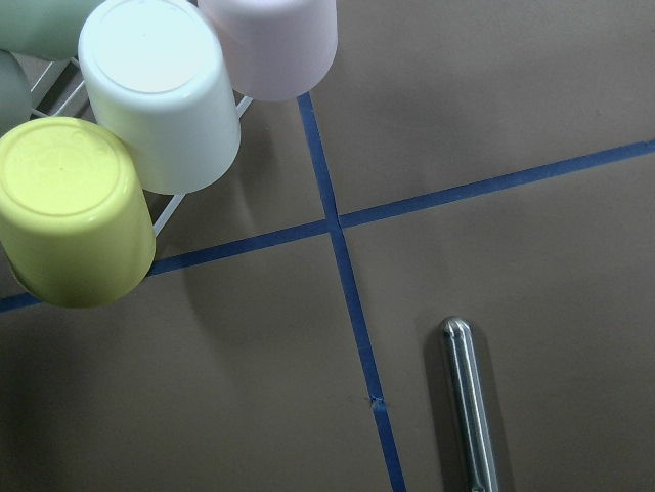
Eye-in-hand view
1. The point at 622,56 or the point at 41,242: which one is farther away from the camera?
Seen from the camera, of the point at 622,56 and the point at 41,242 the further one is the point at 622,56.
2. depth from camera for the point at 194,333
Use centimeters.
The point at 194,333 lies at roughly 34.6 cm from the camera.
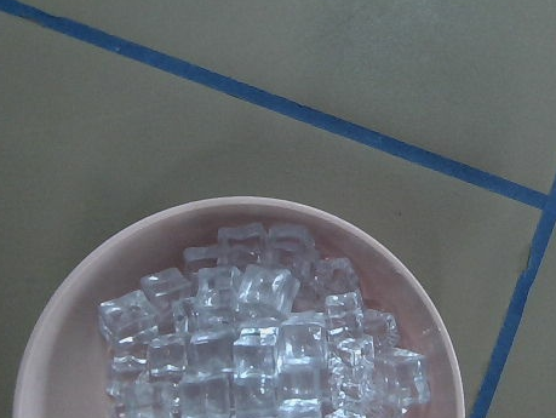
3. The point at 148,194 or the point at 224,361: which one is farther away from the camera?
Seen from the camera, of the point at 148,194 and the point at 224,361 the further one is the point at 148,194.
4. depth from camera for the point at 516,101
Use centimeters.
The point at 516,101 lies at roughly 34.8 cm from the camera.
